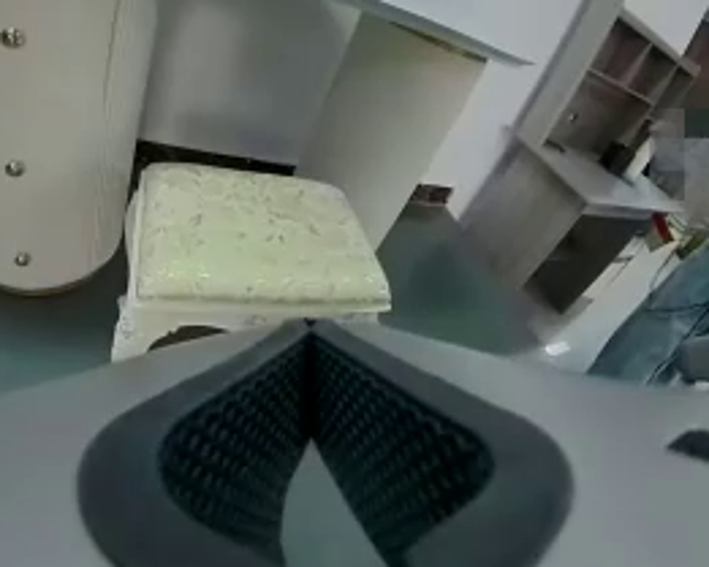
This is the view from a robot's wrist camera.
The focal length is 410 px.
What's the depth to the stool at (253, 237) in centimeters? No need to be exact. Just the number.
53
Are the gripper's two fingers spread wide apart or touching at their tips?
Touching at the tips
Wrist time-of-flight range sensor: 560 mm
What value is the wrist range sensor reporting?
560 mm
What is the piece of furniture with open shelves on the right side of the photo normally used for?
It is normally used for working at and for storing things on its shelves.
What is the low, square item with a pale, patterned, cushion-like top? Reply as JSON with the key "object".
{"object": "stool"}
